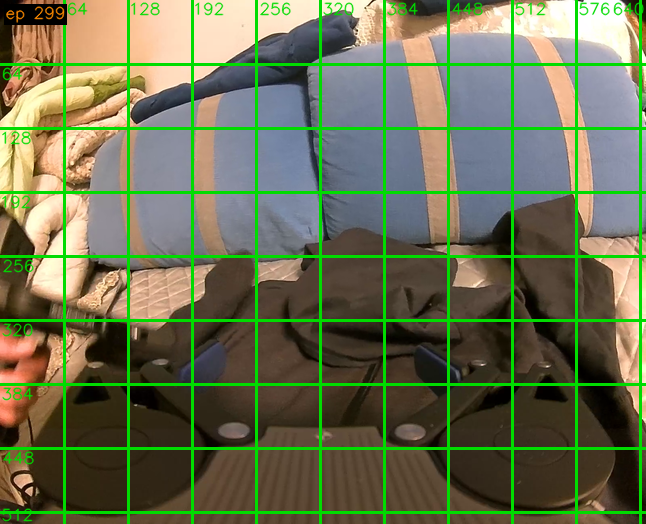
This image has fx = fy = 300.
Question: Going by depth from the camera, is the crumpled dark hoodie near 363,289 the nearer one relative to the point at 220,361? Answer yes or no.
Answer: No

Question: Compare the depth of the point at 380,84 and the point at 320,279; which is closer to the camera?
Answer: The point at 320,279

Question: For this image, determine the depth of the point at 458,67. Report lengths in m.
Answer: About 0.290m

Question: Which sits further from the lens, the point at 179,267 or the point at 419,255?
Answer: The point at 179,267

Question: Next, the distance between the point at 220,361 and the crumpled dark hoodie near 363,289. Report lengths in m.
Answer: About 0.174m

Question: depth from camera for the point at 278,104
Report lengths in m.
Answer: About 0.425m

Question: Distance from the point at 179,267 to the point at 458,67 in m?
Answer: About 0.590m

